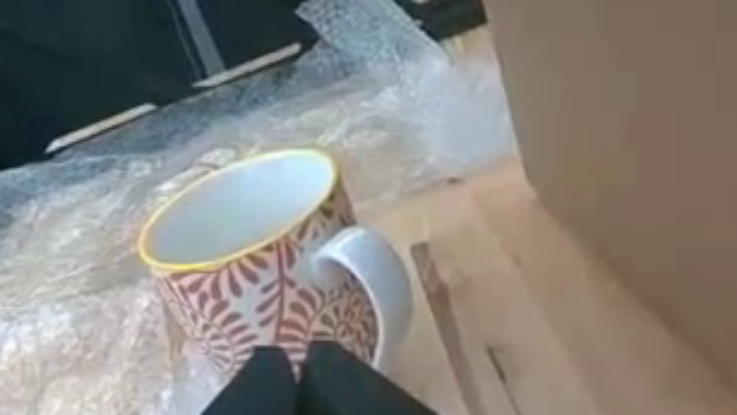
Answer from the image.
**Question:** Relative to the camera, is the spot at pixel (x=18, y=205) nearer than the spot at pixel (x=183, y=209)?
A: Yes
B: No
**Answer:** B

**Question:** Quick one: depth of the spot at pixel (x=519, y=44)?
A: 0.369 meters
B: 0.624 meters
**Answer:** A

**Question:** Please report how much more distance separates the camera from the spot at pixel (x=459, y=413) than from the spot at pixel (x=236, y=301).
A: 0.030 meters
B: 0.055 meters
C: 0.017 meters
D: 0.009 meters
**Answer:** B

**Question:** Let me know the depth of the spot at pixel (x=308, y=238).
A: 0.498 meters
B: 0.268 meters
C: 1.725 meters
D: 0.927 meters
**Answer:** B

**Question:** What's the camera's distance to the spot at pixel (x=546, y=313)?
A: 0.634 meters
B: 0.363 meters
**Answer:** B

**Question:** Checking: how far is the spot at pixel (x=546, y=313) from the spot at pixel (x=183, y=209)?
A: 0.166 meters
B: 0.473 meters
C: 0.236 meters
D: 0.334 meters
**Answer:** A

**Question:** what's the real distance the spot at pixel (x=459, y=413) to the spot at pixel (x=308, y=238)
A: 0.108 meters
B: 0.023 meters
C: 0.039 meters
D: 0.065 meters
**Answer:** A

